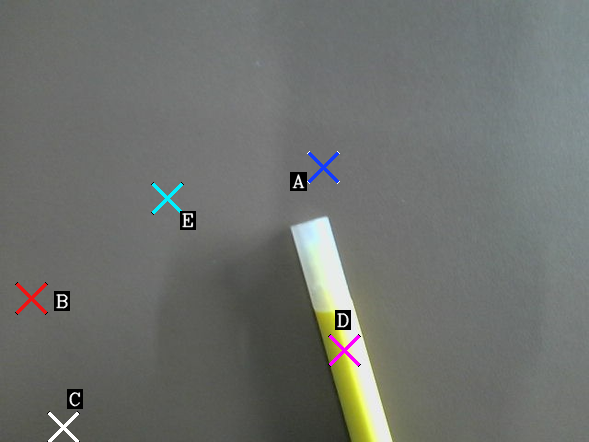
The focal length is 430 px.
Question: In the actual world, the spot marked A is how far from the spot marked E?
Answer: I'd say 2.6 in.

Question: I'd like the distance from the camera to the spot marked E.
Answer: That's 6.9 in.

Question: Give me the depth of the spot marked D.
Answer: It's 6.4 in away.

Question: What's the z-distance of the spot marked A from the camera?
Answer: Roughly 7.0 in.

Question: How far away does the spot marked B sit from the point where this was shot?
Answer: 6.9 in.

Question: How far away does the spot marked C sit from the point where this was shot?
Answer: 6.9 in from the camera.

